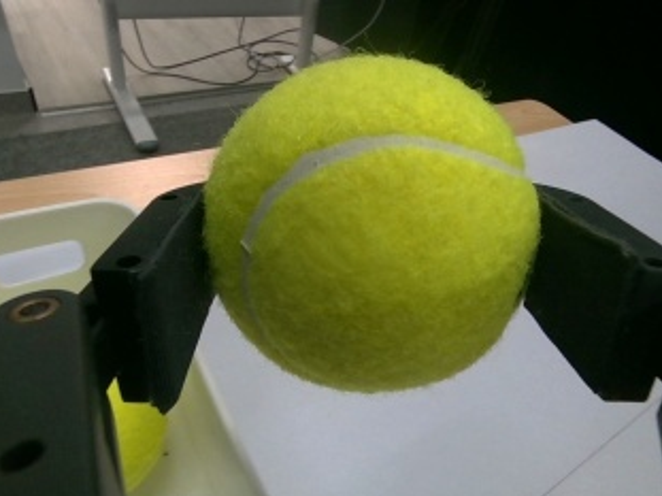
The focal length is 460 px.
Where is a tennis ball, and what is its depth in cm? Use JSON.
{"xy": [371, 220], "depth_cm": 7.7}
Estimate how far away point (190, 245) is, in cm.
9.2
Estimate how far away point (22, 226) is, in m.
0.220
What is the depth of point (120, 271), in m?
0.073
